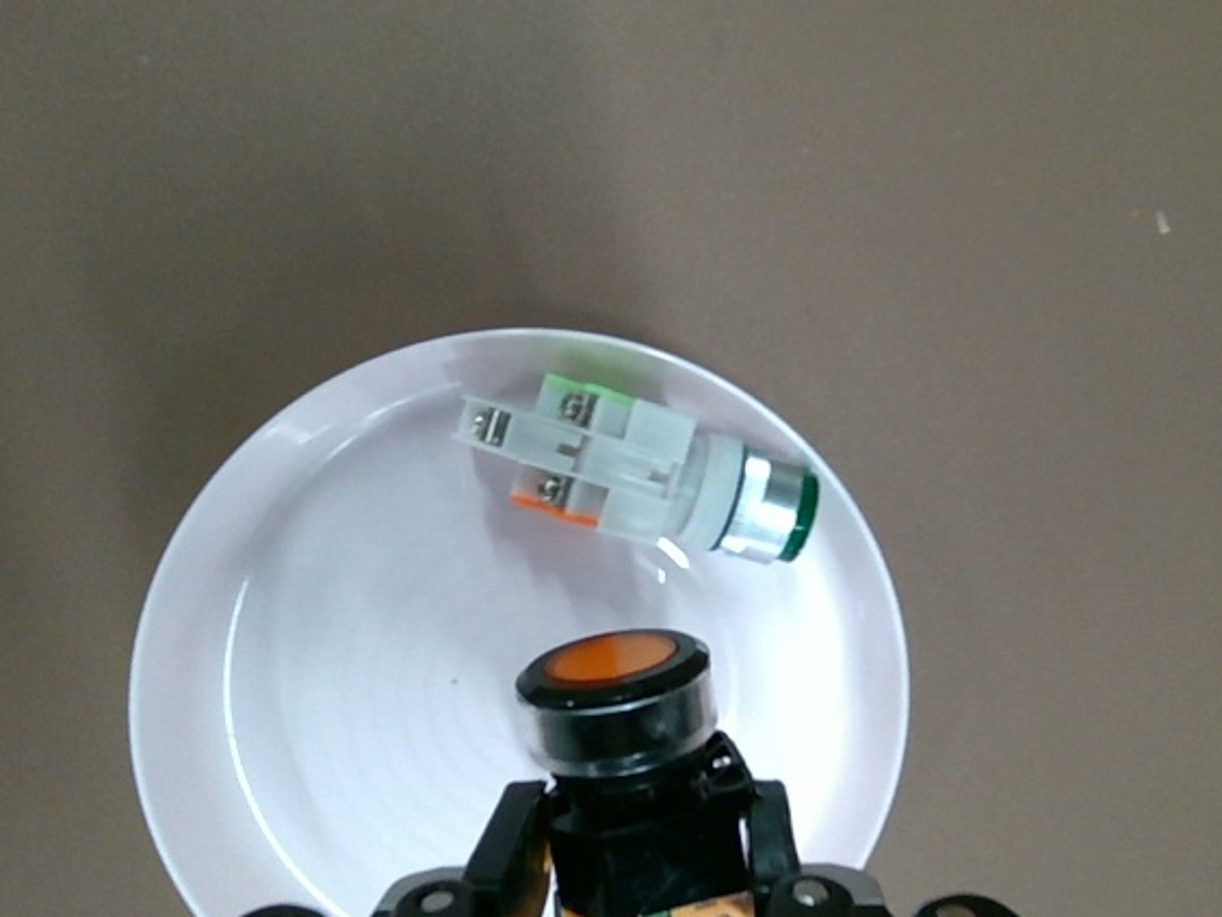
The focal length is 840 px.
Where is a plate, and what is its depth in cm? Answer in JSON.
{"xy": [354, 601], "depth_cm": 20.6}
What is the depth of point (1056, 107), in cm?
22.1
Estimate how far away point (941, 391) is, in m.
0.225
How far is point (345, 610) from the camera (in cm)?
20.6
